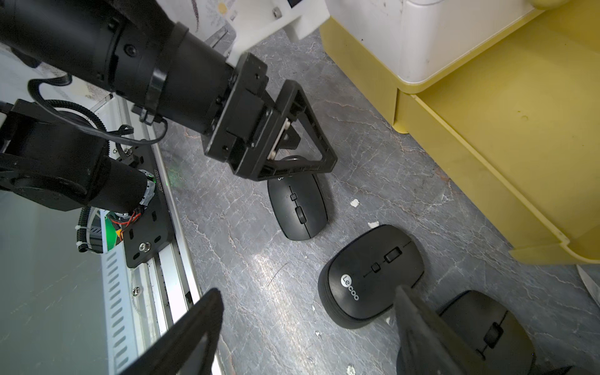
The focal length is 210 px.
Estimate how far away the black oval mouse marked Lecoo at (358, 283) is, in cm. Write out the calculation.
True span ≈ 9.7 cm
Opposite edges: (324, 309), (414, 243)
Span in the image = √((414 − 324)² + (309 − 243)²) = 112 px
Depth = focal length × true span / span in the image = 210 × 9.7 / 112 = 18.2 cm
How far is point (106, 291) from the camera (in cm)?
28.5
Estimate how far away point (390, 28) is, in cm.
16.1
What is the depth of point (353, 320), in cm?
17.0
